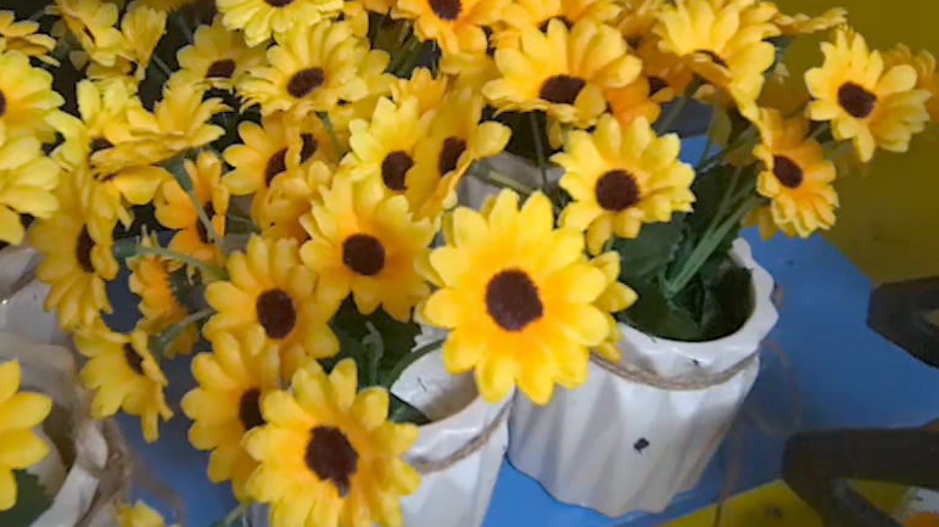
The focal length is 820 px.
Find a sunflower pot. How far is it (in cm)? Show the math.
Position in the image: (613, 447)
Opposite edges: (543, 485), (774, 323)
Span in the image = √((774 - 543)² + (485 - 323)²) = 282 px
Real span ≈ 9.6 cm
Distance = focal length · real span / span in the image = 820 · 9.6 / 282 = 27.9 cm
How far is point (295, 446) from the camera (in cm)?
17.7
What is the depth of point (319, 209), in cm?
19.9
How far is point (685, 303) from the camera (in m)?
0.292
